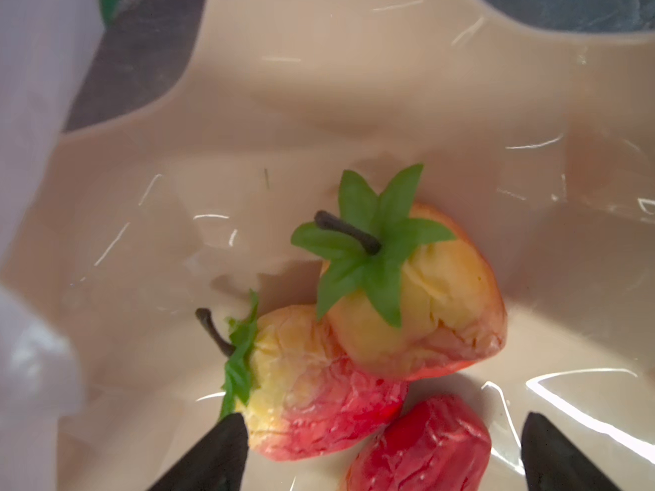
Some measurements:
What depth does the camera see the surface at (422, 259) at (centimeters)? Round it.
8
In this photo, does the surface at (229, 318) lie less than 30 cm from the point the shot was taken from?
yes
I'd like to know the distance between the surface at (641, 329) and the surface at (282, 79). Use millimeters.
132
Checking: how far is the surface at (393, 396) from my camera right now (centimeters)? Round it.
12
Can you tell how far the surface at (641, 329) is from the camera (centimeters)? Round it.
10
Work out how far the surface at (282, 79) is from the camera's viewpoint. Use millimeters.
78
